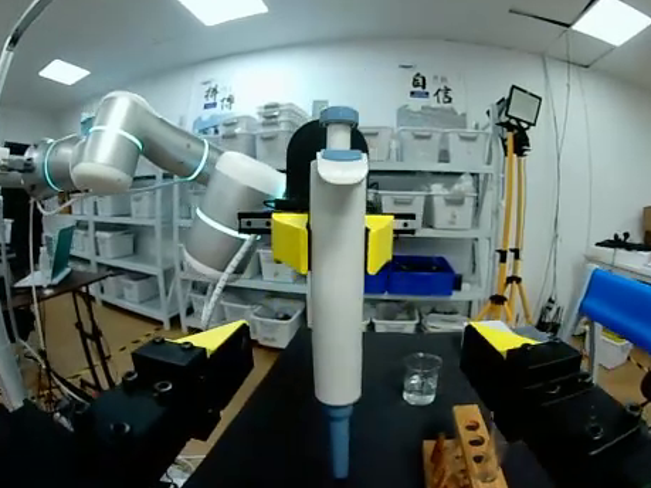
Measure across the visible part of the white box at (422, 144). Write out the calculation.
Actual size ≈ 26.3 cm
Edges: (400, 144), (440, 144)
Size in pixels = 440 - 400 = 40 px
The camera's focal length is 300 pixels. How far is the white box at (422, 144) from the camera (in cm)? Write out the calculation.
Depth = focal length · actual size / size in pixels = 300 · 26.3 / 40 = 197.2 cm
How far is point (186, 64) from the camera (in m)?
2.557
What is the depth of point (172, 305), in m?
2.228
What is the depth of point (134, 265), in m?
2.138
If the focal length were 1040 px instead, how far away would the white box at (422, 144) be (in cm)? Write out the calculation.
Depth = focal length · actual size / size in pixels = 1040 · 26.3 / 40 = 683.8 cm
